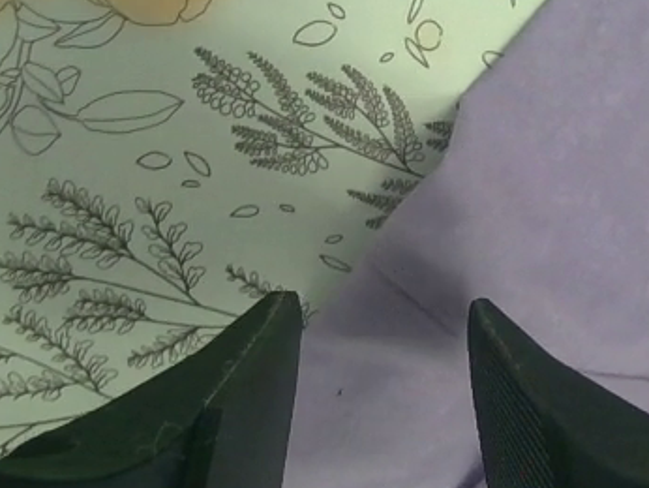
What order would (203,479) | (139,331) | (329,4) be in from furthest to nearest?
(139,331)
(329,4)
(203,479)

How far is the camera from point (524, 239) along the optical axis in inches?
6.63

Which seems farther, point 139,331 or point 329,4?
point 139,331

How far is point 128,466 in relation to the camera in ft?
0.21

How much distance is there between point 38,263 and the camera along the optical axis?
16.0cm

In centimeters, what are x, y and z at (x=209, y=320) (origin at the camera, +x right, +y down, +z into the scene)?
(-2.5, 1.7, 16.8)

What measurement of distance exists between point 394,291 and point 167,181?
56mm

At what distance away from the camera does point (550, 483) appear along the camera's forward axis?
2.79 inches

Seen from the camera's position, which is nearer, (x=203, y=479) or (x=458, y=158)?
(x=203, y=479)

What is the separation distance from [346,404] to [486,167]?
6.6cm

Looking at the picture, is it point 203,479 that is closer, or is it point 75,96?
point 203,479

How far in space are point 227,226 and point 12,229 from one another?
4.4 centimetres

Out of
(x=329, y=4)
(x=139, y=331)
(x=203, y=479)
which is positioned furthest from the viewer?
(x=139, y=331)

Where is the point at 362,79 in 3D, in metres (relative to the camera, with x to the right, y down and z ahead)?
(0.008, -0.034, 0.152)

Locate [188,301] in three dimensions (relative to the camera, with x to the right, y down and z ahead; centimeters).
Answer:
(-3.0, 1.2, 16.6)

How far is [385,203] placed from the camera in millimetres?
162

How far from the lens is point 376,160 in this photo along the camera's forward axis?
15.8 centimetres

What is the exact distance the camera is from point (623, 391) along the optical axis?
0.19 meters

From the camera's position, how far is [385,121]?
0.16 m

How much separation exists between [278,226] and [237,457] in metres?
0.07

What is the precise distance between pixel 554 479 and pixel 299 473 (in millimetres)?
124

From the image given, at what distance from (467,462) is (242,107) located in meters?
0.11

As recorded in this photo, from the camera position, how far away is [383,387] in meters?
0.18
